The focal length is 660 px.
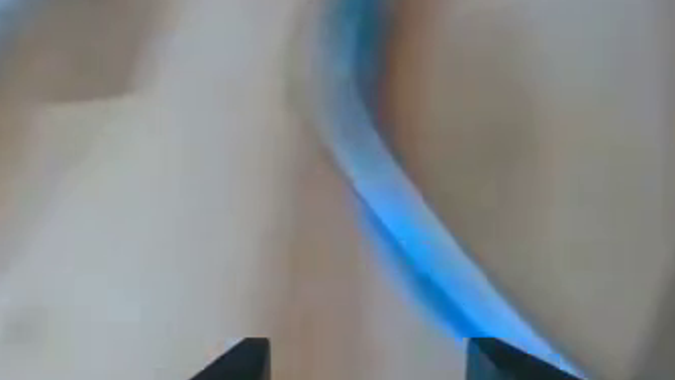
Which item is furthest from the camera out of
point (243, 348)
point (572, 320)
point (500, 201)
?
point (500, 201)

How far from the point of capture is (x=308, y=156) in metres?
0.206

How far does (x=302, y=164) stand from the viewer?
0.673ft

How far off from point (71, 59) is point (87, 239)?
8.3 cm

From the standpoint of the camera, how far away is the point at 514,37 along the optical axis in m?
0.210

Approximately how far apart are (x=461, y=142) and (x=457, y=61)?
30 millimetres

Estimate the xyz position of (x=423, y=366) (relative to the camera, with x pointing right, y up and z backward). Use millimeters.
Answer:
(22, -45, -166)

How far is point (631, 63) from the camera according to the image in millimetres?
196

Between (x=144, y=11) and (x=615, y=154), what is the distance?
17.9 cm

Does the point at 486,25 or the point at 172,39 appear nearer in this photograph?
the point at 486,25

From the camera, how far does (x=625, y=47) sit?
7.83 inches

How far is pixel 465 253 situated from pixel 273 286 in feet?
0.179

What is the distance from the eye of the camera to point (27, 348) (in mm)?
196

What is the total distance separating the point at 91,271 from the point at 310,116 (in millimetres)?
86

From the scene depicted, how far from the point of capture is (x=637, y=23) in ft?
0.663

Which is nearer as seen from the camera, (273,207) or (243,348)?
(243,348)

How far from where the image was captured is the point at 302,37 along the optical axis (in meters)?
0.232

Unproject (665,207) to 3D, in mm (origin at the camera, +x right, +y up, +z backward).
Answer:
(84, -5, -172)

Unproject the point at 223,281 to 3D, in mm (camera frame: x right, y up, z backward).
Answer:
(-34, -27, -191)

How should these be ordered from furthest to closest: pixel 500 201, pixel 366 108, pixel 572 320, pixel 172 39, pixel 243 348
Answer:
pixel 172 39 → pixel 366 108 → pixel 500 201 → pixel 572 320 → pixel 243 348

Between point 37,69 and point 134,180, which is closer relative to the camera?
point 134,180

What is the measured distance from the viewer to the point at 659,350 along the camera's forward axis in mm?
155
